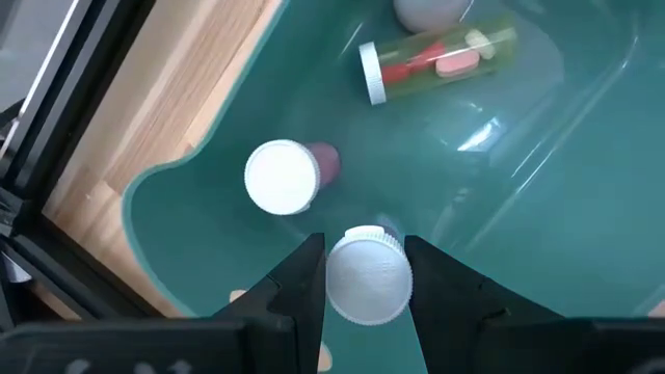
> Find a white-capped bottle. Give the pixel, then the depth in mm.
column 366, row 276, 93 mm
> Q: distance between the surface at column 322, row 263 and the surface at column 86, row 76? Answer in mm.
~185 mm
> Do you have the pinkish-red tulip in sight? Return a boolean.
false
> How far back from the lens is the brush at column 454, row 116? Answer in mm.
not in this picture
> At what distance from the camera does the surface at column 80, row 111 appear? Answer in mm.
~196 mm
